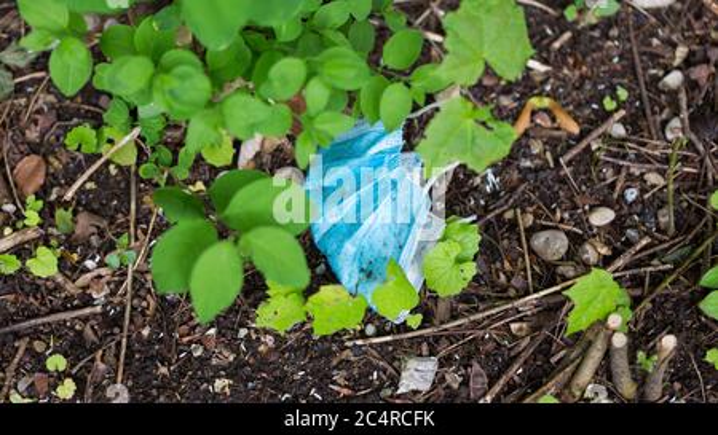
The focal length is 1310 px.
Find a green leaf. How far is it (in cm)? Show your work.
Position in the image: (465, 137)
Endpoints: (420, 142), (514, 137)
Span in pixels = sqrt((514 - 420)^2 + (142 - 137)^2) = 94 px
Real span ≈ 5.8 cm
Distance = focal length * real span / span in pixels = 1310 * 5.8 / 94 = 80.8 cm
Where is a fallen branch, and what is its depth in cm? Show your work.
Position in the image: (463, 319)
Endpoints: (345, 344), (575, 282)
Span in pixels = sqrt((575 - 345)^2 + (344 - 282)^2) = 238 px
Real span ≈ 18.6 cm
Distance = focal length * real span / span in pixels = 1310 * 18.6 / 238 = 102.4 cm
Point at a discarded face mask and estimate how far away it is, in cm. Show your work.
Position in the image: (370, 207)
Endpoints: (358, 125), (396, 321)
Span in pixels = sqrt((396 - 358)^2 + (321 - 125)^2) = 200 px
Real span ≈ 15.4 cm
Distance = focal length * real span / span in pixels = 1310 * 15.4 / 200 = 100.9 cm
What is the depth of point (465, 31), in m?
0.808
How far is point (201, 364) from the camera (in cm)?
101.0
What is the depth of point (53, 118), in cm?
105.1
